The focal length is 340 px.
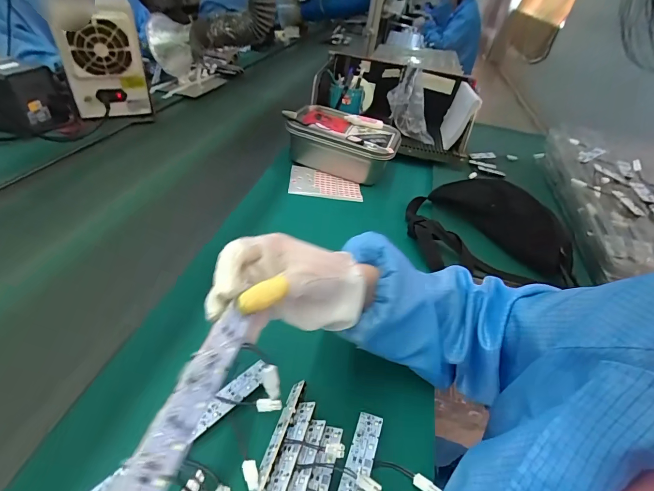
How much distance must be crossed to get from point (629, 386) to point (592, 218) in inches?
22.34

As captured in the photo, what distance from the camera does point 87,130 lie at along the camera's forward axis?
2.573 ft

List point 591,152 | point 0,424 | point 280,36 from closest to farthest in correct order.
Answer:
point 0,424 < point 591,152 < point 280,36

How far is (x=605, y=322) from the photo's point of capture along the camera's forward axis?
0.260 meters

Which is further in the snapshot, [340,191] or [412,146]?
[412,146]

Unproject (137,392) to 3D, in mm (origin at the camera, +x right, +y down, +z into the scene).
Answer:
(-247, 191, 442)

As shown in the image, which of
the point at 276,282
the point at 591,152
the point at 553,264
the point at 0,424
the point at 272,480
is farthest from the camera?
the point at 591,152

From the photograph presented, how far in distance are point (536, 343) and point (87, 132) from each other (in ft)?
3.102

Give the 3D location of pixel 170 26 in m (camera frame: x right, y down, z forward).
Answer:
(-0.447, -0.625, 0.975)

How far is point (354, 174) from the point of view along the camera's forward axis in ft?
2.492

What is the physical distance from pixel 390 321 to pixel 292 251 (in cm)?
11.0

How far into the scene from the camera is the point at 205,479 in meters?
0.306

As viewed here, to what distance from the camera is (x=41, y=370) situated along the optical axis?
437mm

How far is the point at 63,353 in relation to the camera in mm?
450

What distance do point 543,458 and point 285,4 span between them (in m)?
2.345

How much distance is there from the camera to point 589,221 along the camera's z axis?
2.066ft

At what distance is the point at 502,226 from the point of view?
605 mm

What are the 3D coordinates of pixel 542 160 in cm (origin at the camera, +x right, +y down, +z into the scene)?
(61.0, -24.2, 96.4)

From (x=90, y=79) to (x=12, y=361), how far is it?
2.068 ft

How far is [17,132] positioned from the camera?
77.3cm

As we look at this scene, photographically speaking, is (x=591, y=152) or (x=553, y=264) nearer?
(x=553, y=264)

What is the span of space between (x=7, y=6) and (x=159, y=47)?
1.438 feet

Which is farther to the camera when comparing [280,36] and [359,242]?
[280,36]
